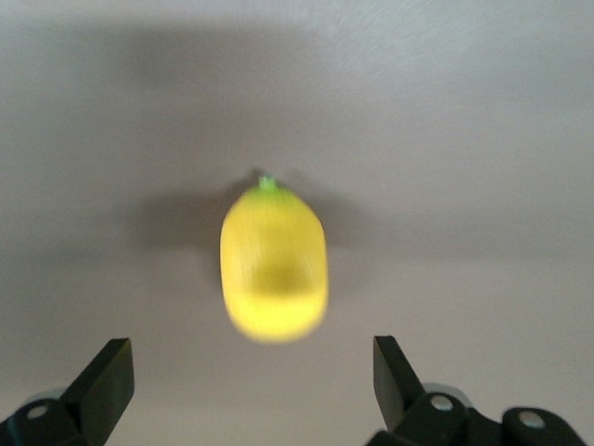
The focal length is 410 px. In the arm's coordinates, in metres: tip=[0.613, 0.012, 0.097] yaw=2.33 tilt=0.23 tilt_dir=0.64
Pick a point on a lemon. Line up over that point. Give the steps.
Lemon: at (272, 242)
Spot straight below the gripper: (260, 285)
Error right in the picture ~ 0.006 m
Error up in the picture ~ 0.021 m
Picture right, in the arm's axes = (cos(yaw), sin(yaw)) = (cos(2.33), sin(2.33)) = (-0.688, 0.725)
Picture up, in the arm's axes = (-sin(yaw), cos(yaw)) = (-0.725, -0.688)
Move = error right * picture right + error up * picture up = 0.006 * (-0.688, 0.725) + 0.021 * (-0.725, -0.688) = (-0.019, -0.010) m
Goal = tip + move = (0.613, 0.012) + (-0.019, -0.010) = (0.594, 0.002) m
Length of the move = sqrt((-0.019)**2 + (-0.010)**2) = 0.021 m
Lined up already (within 0.02 m)? 0.021 >= 0.02, so no
